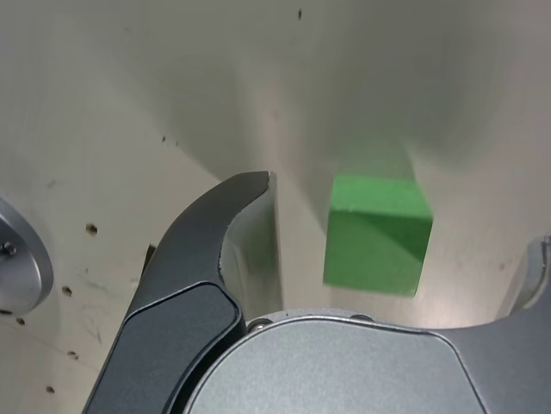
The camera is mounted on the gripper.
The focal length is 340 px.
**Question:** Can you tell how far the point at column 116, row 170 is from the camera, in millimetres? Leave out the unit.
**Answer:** 200

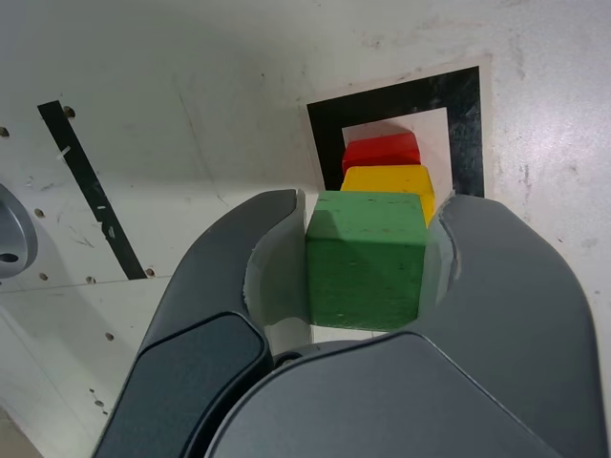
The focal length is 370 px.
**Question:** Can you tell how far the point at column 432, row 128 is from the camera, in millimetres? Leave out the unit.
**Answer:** 218

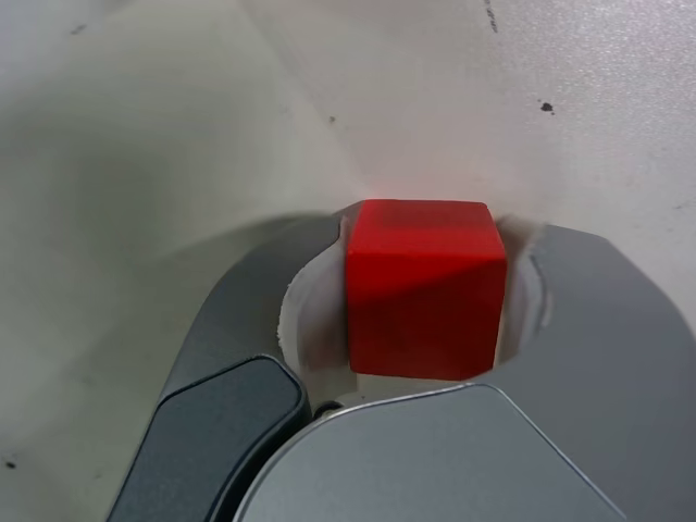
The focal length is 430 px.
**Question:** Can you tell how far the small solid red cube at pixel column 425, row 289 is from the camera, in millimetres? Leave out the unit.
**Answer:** 105

